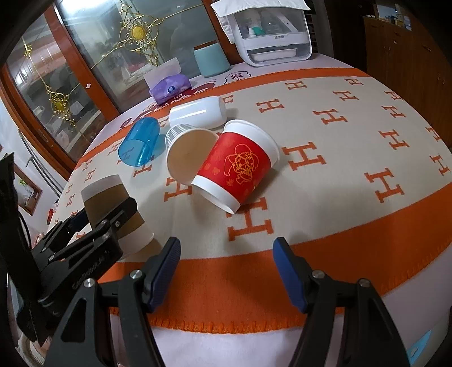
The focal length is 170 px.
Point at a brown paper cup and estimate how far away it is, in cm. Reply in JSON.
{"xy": [101, 196], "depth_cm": 13.9}
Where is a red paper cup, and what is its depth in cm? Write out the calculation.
Location: (245, 152)
Opposite edges: (212, 149), (259, 181)
Span in pixels = √((259 - 212)² + (181 - 149)²) = 57 px
Real span ≈ 5.5 cm
Depth = focal length · real span / span in pixels = 170 · 5.5 / 57 = 16.4 cm
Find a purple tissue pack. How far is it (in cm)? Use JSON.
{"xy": [171, 85], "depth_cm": 47.1}
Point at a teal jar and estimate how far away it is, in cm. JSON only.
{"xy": [212, 63], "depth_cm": 47.7}
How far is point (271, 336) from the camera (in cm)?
10.4
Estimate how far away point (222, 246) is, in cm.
16.7
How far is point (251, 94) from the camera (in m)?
0.336
